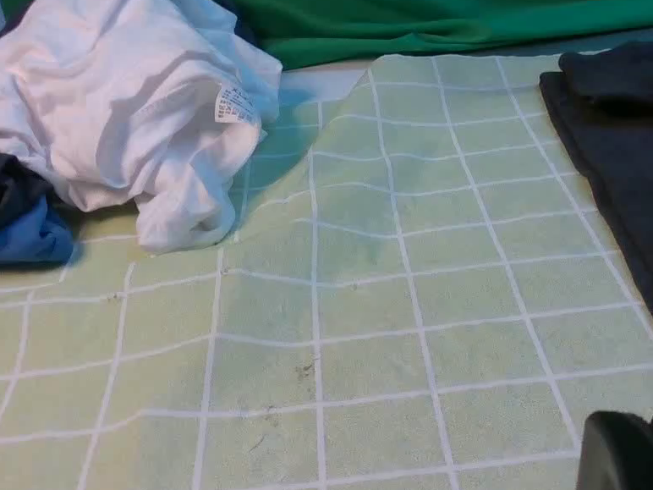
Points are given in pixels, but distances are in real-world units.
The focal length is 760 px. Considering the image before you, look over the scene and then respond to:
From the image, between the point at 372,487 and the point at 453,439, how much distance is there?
38 millimetres

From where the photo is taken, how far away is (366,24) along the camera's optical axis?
609 millimetres

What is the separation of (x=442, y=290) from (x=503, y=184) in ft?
0.330

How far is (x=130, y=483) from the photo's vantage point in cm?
28.8

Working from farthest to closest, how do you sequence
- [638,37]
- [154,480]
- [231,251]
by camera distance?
[638,37]
[231,251]
[154,480]

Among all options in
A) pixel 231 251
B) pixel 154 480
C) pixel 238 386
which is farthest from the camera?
pixel 231 251

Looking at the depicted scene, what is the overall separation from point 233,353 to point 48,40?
24.9cm

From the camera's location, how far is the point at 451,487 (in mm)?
271

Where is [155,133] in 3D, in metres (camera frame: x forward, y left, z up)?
(0.433, 0.096, 0.062)

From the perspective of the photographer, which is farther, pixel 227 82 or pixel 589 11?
pixel 589 11

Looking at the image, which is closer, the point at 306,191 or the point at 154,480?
the point at 154,480

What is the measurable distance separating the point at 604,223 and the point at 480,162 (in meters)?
0.092

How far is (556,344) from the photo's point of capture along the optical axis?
325 mm

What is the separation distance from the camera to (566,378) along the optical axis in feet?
1.010

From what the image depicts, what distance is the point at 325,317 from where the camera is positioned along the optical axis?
0.353 metres

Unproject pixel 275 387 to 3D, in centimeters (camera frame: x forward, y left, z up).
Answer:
(32.2, 2.2, -6.0)

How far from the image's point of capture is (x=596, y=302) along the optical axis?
342mm

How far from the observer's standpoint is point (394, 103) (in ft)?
1.683

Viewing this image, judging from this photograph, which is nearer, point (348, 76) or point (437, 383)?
point (437, 383)

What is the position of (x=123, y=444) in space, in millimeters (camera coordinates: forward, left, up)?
(304, 81, -80)

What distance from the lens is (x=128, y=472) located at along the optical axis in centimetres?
29.2

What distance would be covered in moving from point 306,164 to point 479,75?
0.170m

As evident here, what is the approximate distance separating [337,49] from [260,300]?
0.316 metres
